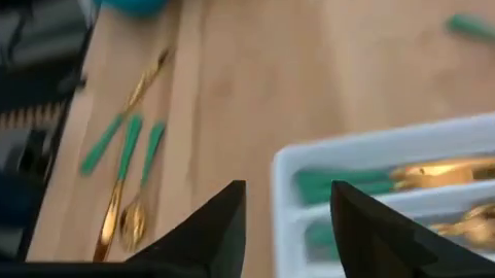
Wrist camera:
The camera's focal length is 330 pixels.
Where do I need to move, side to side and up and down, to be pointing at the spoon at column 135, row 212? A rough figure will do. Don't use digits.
Left: sixteen centimetres and down: eighteen centimetres.
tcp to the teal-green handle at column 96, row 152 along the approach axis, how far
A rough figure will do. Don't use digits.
Thirty-four centimetres.
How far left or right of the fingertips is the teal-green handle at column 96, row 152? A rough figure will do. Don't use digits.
Left: twenty-four centimetres.
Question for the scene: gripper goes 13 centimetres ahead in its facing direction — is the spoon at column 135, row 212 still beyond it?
Yes.
